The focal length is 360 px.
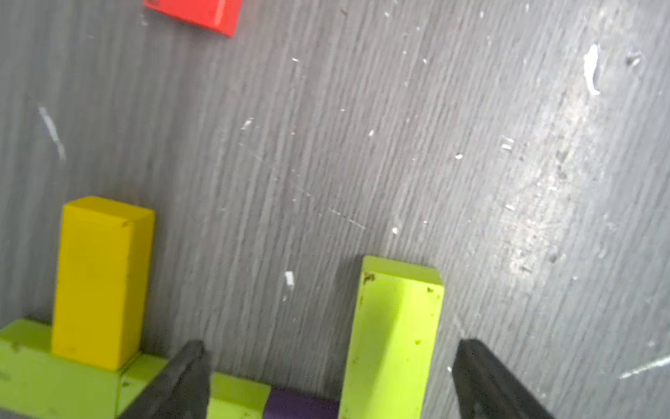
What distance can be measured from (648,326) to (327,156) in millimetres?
133

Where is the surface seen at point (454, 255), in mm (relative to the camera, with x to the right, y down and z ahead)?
(46, 16, 143)

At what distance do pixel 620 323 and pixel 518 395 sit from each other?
9.3 cm

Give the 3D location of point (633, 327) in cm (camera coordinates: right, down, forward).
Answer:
(11.1, 4.0, 14.2)

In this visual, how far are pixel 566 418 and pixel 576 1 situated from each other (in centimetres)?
14.7

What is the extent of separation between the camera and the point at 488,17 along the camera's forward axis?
0.400 ft

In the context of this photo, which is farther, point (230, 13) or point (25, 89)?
point (25, 89)

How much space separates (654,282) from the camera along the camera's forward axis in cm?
13.8

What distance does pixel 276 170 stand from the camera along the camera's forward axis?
0.142m

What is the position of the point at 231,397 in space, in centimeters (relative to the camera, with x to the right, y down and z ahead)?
(-4.2, 7.0, 15.4)

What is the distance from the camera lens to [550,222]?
0.136 m

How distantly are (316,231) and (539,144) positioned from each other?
0.291 feet

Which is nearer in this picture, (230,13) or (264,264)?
(230,13)

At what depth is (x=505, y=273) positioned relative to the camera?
0.467 feet

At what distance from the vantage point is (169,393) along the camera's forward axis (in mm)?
80

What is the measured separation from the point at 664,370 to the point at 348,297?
0.120m

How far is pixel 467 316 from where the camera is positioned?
5.84 inches

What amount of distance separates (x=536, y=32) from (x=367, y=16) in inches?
2.35

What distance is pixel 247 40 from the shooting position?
0.131m

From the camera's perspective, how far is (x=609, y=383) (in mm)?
148

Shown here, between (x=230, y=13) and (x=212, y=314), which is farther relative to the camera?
(x=212, y=314)
